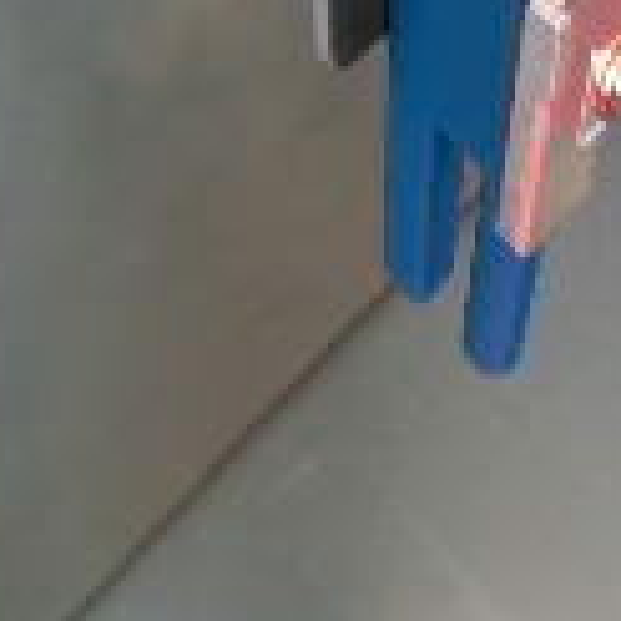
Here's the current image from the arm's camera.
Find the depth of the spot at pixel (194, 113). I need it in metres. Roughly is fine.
Somewhere near 0.36 metres.
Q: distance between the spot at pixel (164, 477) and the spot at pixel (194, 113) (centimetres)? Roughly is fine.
Best guess: 13 centimetres.
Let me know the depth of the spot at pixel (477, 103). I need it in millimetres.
I'd say 145 millimetres.
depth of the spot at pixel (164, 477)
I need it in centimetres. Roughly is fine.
37 centimetres, roughly.
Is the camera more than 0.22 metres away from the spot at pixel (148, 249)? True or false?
true
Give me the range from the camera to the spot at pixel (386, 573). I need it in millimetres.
Depth: 366 millimetres.
